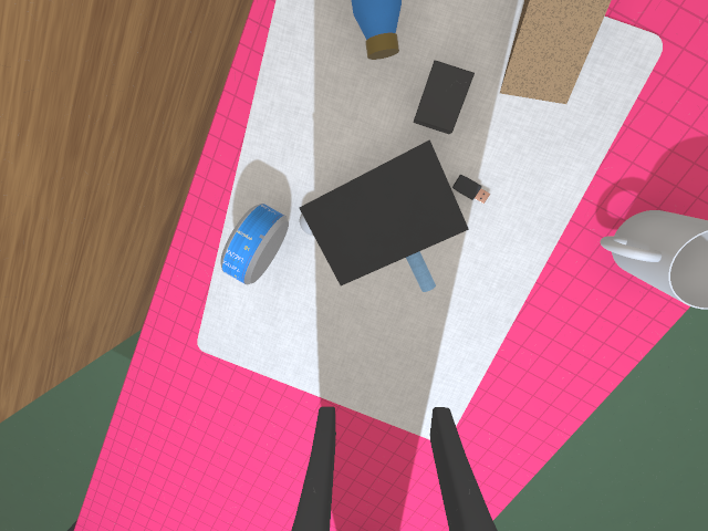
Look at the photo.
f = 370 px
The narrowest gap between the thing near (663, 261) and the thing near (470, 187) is 0.11 m.
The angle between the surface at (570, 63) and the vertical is 72 deg.
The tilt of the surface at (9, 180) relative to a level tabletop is 90 deg.
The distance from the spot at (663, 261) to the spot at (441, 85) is 0.24 m.
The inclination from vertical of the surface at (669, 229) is 0 deg.
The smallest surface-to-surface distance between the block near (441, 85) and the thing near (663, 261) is 0.18 m.
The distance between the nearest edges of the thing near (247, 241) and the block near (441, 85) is 0.16 m.
